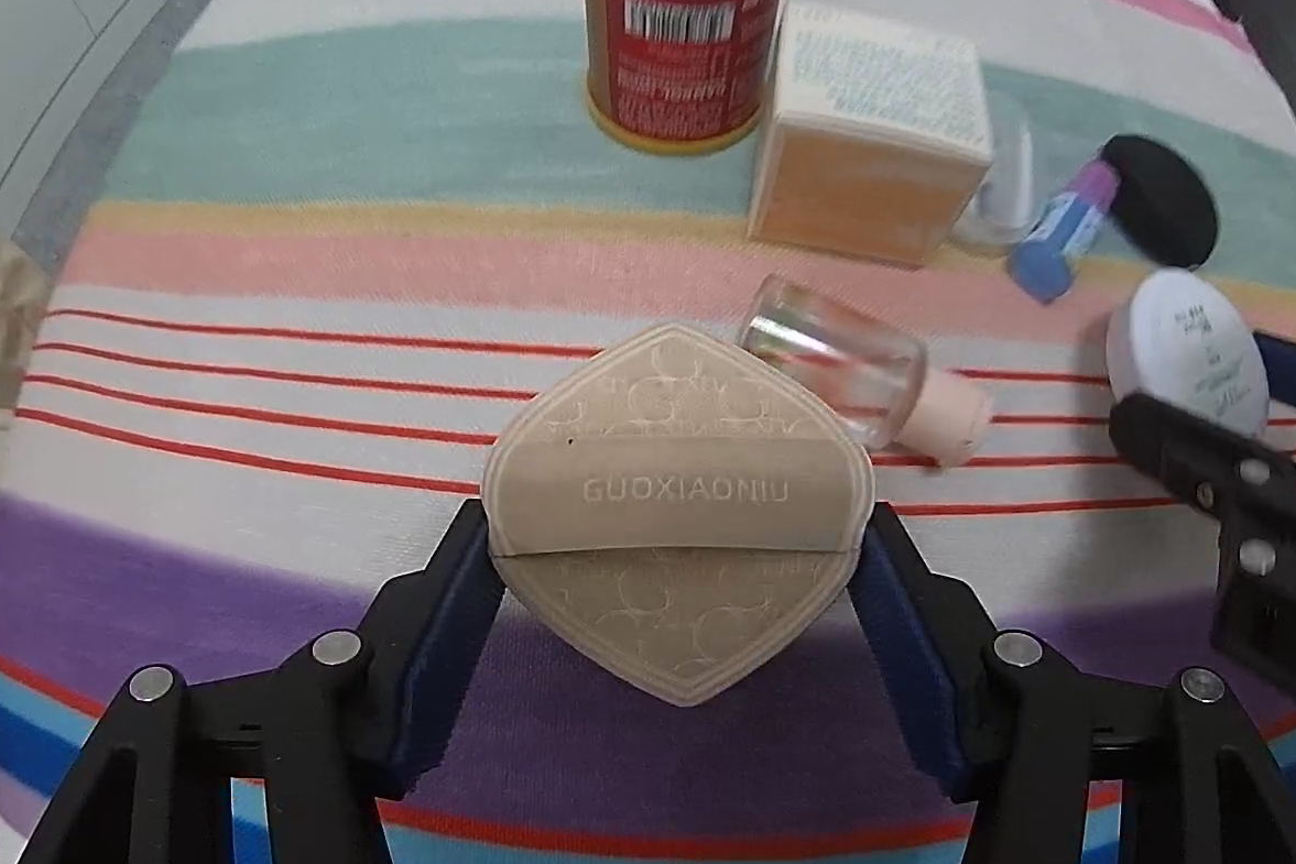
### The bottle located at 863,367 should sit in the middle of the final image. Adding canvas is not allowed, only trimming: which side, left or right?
left

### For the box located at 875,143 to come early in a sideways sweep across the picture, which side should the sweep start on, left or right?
right

